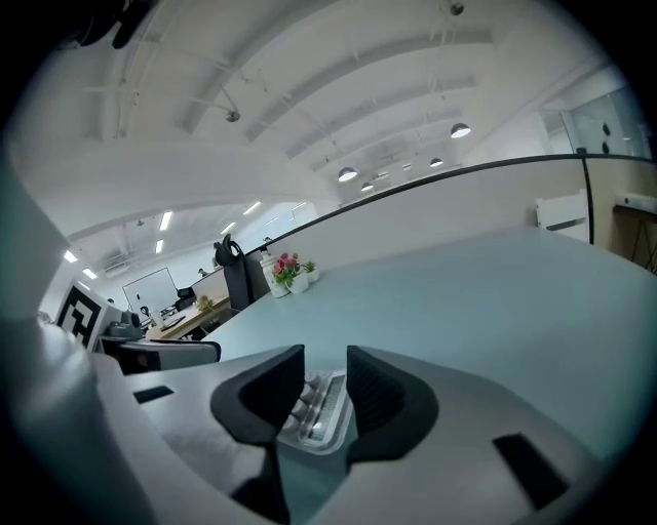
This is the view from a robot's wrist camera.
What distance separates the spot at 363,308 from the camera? Roughly 13.3 inches.
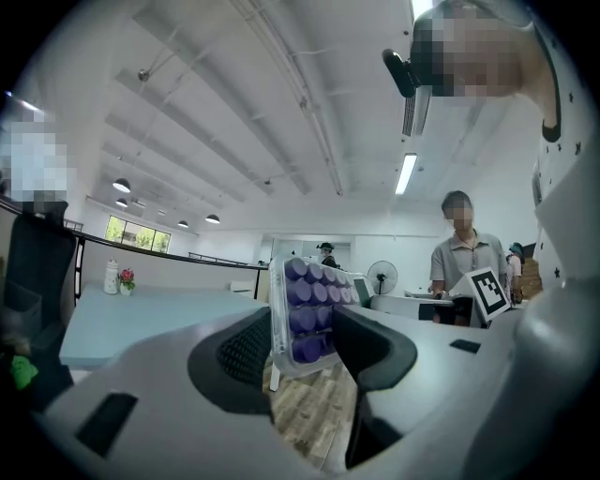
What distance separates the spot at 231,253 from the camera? Roughly 209.7 inches.
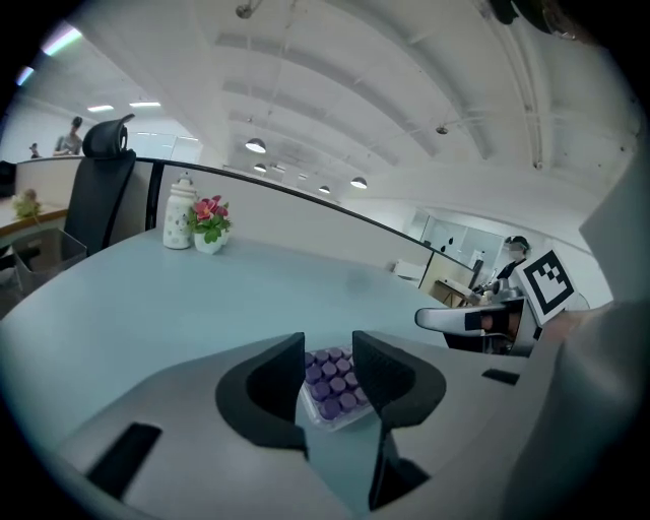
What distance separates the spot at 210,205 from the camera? Roughly 12.2 inches.
